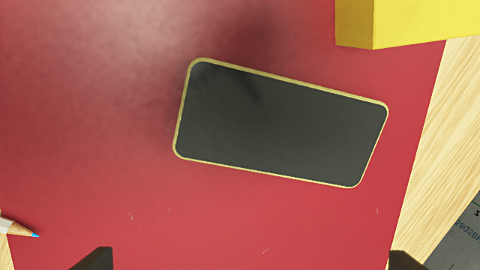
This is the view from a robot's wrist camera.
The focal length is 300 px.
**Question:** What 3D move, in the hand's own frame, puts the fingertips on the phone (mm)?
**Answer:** right by 18 millimeters, up by 38 millimeters, forward by 110 millimeters

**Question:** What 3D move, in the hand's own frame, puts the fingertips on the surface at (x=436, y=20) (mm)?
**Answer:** right by 97 millimeters, up by 96 millimeters, forward by 68 millimeters

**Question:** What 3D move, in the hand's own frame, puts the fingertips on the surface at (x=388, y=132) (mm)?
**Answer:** right by 106 millimeters, up by 30 millimeters, forward by 135 millimeters

